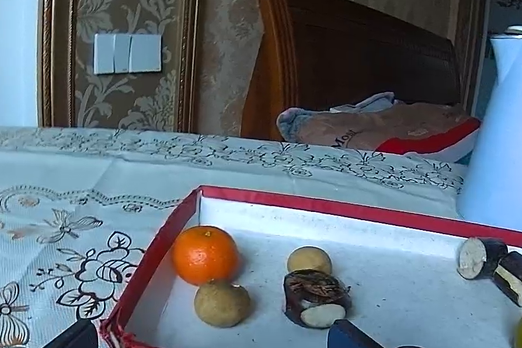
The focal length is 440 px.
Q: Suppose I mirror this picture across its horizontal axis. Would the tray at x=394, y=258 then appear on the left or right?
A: right
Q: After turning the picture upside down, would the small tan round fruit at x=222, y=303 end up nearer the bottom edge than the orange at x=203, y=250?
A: no
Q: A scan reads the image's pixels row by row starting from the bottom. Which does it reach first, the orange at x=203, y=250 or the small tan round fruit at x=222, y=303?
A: the small tan round fruit
